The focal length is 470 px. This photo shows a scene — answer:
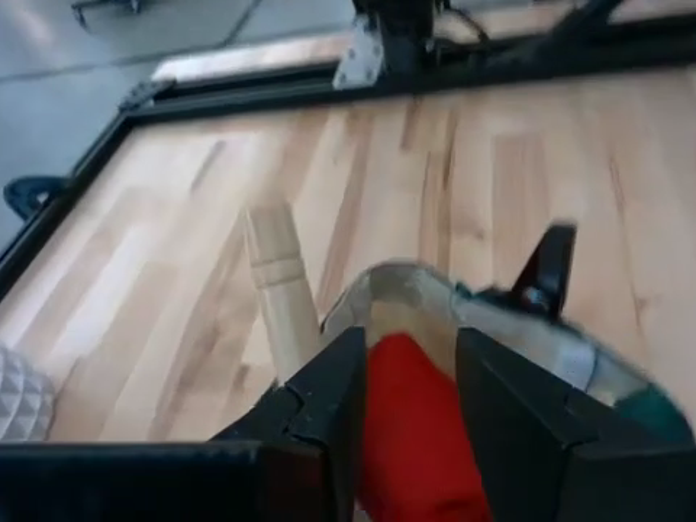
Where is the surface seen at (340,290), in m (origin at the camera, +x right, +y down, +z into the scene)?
(-0.006, 0.023, 0.360)

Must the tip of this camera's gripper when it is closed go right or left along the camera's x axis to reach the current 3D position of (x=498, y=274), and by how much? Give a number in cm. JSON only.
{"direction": "right", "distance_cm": 9.3}

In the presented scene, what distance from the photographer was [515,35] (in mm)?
505

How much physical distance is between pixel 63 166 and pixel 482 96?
8.877ft

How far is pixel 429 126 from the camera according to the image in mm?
470

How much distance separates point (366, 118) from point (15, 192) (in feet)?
1.279

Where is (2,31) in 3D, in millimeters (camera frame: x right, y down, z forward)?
(-3200, -2131, 4480)

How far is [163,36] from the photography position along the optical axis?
3500 millimetres

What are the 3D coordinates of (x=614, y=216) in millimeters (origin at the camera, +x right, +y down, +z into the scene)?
(199, -33, 341)

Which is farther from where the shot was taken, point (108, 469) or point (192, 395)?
point (192, 395)

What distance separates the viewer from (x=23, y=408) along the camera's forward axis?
0.323m

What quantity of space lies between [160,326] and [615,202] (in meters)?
0.370

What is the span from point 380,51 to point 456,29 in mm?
110

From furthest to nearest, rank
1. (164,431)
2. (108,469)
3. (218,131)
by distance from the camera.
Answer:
(218,131) > (164,431) > (108,469)

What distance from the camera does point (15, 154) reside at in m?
2.806

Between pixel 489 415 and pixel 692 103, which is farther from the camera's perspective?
pixel 692 103

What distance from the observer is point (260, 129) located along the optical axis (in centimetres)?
54.5

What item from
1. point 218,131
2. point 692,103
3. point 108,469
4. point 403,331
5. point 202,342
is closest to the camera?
point 108,469

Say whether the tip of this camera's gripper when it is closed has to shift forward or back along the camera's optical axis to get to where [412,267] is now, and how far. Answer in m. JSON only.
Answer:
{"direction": "forward", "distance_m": 0.078}

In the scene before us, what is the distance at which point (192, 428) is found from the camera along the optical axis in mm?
314

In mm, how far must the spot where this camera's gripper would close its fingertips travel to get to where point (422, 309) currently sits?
69

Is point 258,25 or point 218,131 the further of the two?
point 258,25

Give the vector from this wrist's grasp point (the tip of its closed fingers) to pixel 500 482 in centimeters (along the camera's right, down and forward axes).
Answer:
(1.1, 1.8, -3.0)

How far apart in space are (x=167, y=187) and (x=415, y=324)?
0.412 m

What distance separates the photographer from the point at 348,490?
80 mm

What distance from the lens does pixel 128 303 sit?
0.408m

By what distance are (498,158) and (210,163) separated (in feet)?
1.000
